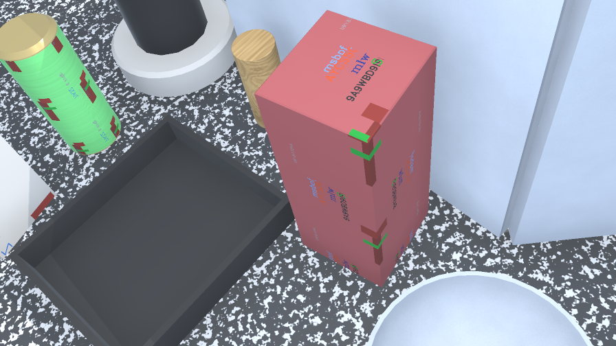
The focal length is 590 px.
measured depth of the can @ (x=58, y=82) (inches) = 18.8
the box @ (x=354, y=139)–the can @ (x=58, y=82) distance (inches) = 11.7
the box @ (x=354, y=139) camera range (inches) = 11.7
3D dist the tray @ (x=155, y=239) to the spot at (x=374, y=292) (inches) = 7.4
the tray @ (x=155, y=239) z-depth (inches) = 19.3
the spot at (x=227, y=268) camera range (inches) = 17.4
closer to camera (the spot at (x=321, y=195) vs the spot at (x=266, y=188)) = spot at (x=321, y=195)
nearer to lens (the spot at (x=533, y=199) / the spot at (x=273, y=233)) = spot at (x=533, y=199)
